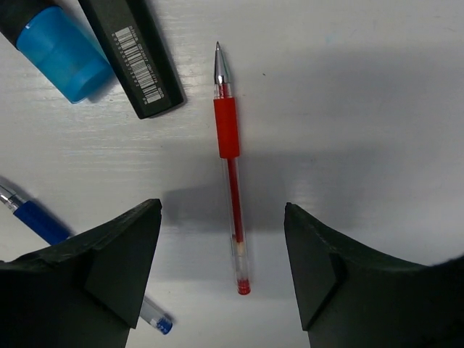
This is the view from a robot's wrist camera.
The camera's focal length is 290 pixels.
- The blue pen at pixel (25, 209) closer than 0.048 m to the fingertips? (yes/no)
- No.
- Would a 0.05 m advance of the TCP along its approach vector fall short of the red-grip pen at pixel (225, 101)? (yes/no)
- No.
